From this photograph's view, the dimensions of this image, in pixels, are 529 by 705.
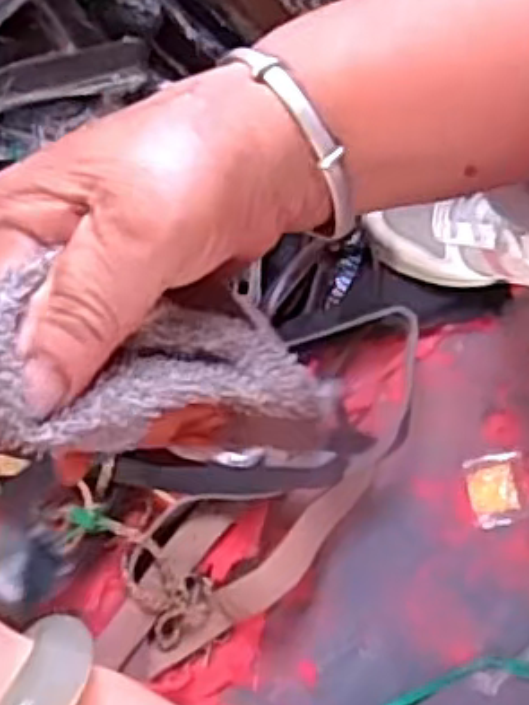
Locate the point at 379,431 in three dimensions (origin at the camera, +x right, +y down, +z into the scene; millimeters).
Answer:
(92, 63, 810)

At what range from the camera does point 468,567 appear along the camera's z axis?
2.561 feet

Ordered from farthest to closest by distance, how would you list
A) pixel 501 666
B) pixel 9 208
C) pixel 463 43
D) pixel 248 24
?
pixel 248 24 → pixel 501 666 → pixel 463 43 → pixel 9 208

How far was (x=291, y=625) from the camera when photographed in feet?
2.585

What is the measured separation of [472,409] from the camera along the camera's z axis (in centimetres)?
82.5

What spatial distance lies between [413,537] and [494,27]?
1.811 feet

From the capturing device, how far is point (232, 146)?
265mm

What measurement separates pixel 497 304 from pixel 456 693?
0.303 m

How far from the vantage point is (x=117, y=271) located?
0.244 metres

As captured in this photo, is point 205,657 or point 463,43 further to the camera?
point 205,657

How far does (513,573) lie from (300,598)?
0.164m

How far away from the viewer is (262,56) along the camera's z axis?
28.2cm

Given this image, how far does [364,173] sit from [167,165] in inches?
2.94

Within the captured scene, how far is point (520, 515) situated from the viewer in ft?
2.576

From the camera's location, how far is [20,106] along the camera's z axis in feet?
2.672

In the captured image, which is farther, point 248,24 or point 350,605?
point 248,24

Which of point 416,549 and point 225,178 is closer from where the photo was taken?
point 225,178

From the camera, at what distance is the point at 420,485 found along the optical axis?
2.699ft

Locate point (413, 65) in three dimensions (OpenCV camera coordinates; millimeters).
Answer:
(43, -83, 285)

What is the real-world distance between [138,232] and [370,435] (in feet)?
1.860

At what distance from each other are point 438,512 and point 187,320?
0.577 m

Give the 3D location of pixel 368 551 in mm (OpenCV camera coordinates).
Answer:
(80, 152, 786)

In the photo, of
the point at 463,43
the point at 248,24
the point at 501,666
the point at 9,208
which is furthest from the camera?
the point at 248,24
